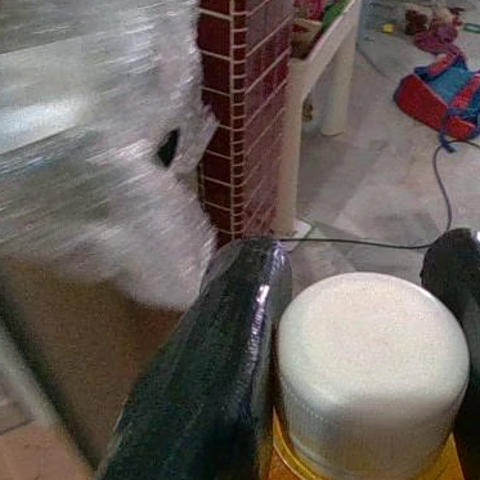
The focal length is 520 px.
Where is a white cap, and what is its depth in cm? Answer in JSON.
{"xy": [373, 360], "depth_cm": 6.8}
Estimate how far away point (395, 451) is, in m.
0.067
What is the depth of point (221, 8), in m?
0.565
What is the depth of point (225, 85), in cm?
63.2
